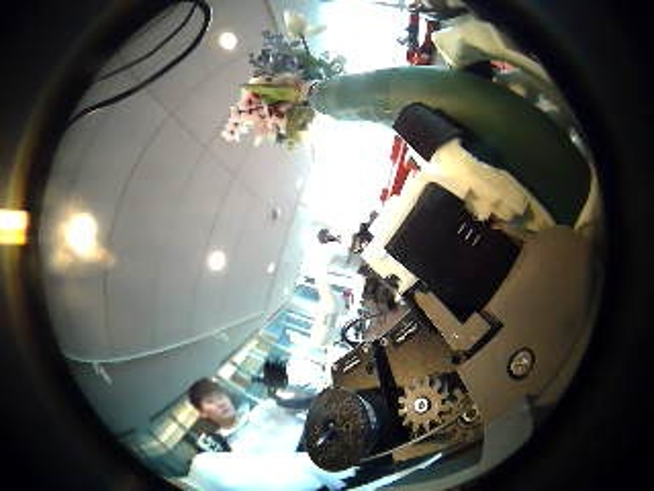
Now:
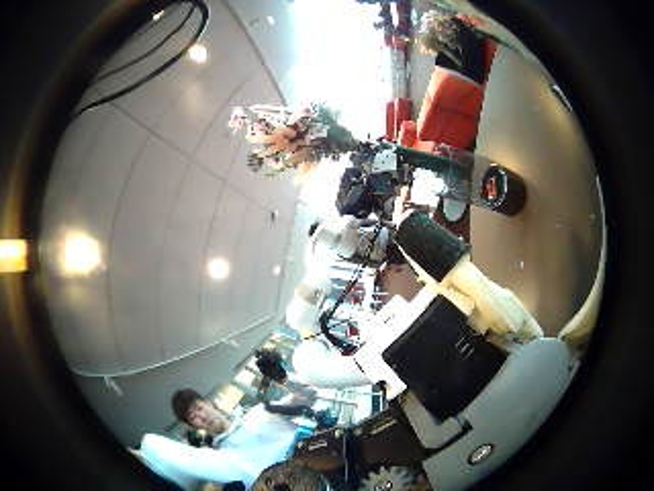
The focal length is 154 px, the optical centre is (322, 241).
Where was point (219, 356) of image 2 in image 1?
[208, 349]
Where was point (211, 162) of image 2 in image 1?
[224, 154]
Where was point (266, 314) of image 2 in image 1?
[257, 310]
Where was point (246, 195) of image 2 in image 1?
[252, 191]
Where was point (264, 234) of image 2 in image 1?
[264, 231]
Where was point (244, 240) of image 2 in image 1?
[245, 235]
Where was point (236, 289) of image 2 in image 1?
[231, 283]
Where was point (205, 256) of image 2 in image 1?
[206, 248]
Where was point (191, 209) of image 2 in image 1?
[198, 199]
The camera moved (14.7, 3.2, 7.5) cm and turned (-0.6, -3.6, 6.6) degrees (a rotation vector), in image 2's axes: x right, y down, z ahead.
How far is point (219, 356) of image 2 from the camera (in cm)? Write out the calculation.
Match in image 1: (208, 349)
Lens distortion: too large to triangulate
Depth by eye ≈ 160.2 cm
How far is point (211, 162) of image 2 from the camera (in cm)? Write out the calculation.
Match in image 1: (224, 154)
Lens distortion: too large to triangulate
Depth by eye ≈ 143.5 cm
